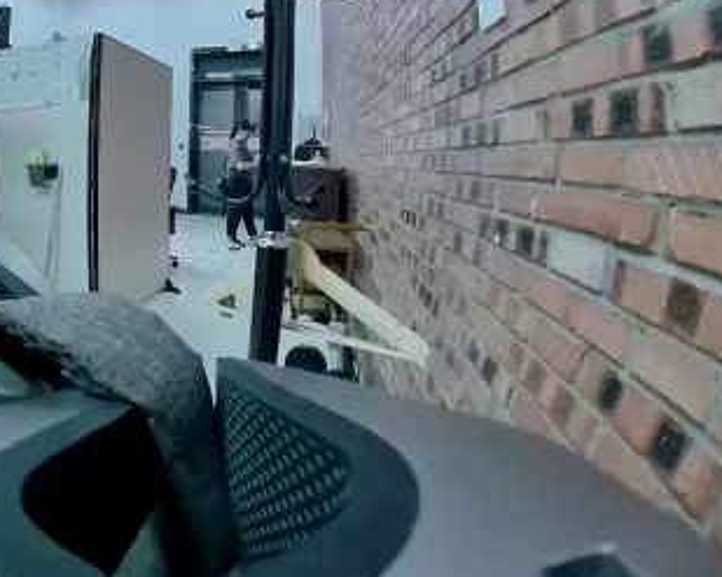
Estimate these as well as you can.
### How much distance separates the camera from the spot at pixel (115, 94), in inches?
54.2 in

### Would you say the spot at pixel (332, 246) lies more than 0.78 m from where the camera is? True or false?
True

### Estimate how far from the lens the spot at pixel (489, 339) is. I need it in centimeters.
69.6 cm

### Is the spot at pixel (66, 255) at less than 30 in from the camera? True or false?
False

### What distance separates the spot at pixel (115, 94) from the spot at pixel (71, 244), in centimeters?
90.0 cm

